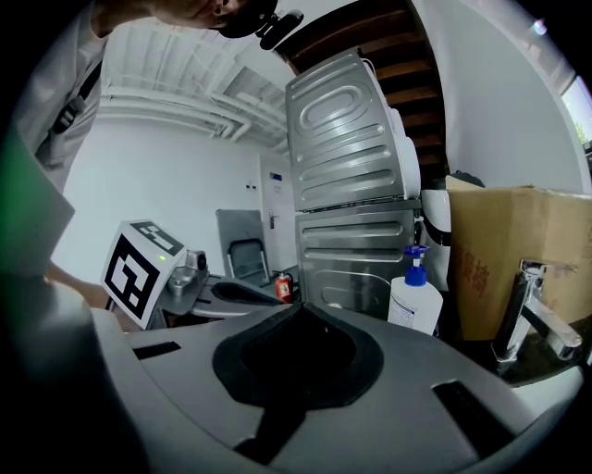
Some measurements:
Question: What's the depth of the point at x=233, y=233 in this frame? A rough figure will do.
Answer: 5 ft

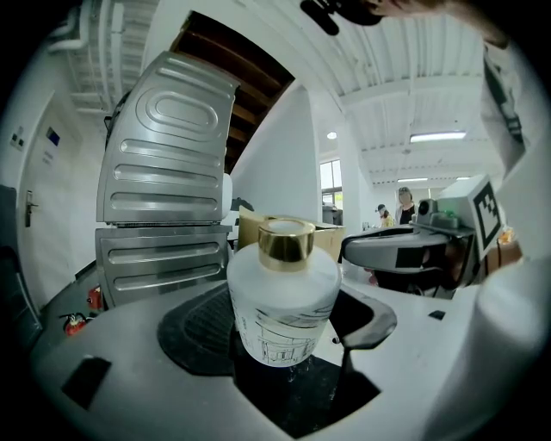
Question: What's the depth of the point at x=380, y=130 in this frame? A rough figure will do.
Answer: 6 ft

